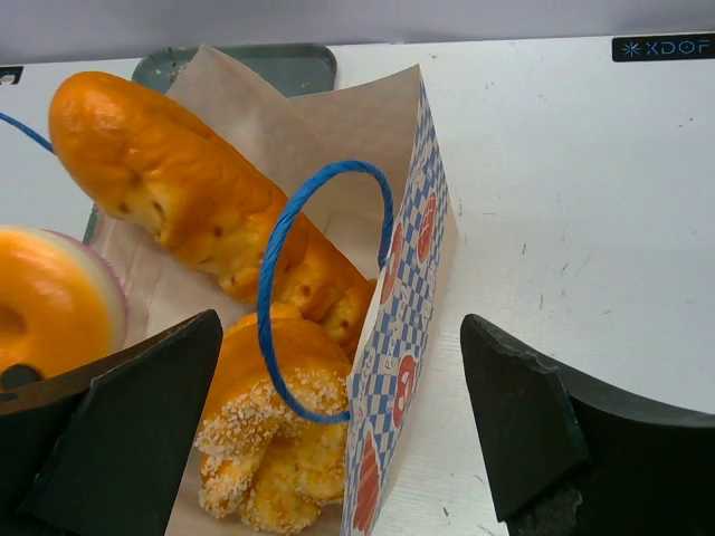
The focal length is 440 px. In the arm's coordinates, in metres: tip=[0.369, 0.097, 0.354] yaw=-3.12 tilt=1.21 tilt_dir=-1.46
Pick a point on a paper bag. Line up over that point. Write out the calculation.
Paper bag: pixel (375, 122)
Spot straight below the gripper: (393, 365)
Error right in the picture ≈ -0.001 m
Error up in the picture ≈ 0.140 m
Picture right, in the arm's axes = (cos(yaw), sin(yaw)) = (cos(-3.12), sin(-3.12)) = (-1.000, -0.022)
Picture up, in the arm's axes = (-sin(yaw), cos(yaw)) = (0.022, -1.000)
Move = error right × picture right + error up × picture up = -0.001 × (-1.000, -0.022) + 0.140 × (0.022, -1.000) = (0.004, -0.140) m
New position = tip + move = (0.369, 0.097) + (0.004, -0.140) = (0.373, -0.043) m
Distance to move = √(0.004² + (-0.140)²) = 0.140 m
Lined up before the move (within 0.02 m)? 0.140 ≥ 0.02, so no
